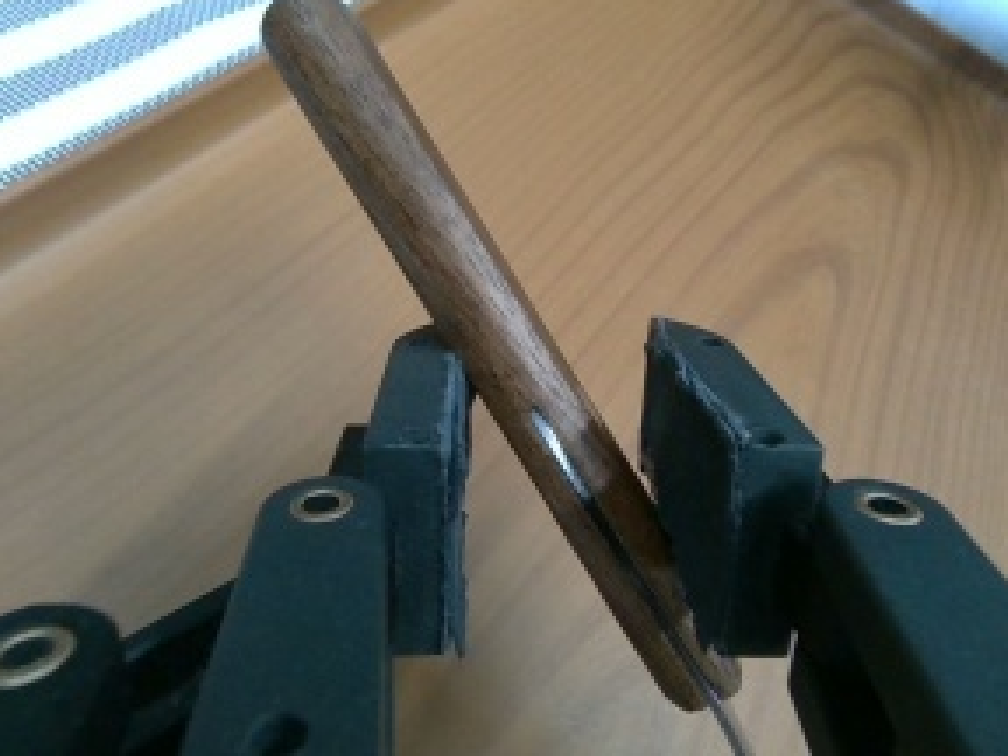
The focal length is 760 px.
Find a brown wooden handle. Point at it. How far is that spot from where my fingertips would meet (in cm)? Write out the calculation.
Where the fingertips would meet: pixel (555, 386), depth ≈ 11.4 cm
Brown wooden handle: pixel (432, 215), depth ≈ 8.8 cm
Ahead = object depth - fingertip depth = 8.8 - 11.4 = -2.6 cm
Right of the fingertips ≈ -1.6 cm
Down from the fingertips ≈ -2.1 cm
Straight-line distance = √(ahead² + right² + down²) = √((-2.6)² + (-1.6)² + (-2.1)²) = 3.7 cm
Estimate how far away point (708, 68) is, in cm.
25.9
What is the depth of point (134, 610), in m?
0.12
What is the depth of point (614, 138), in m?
0.22
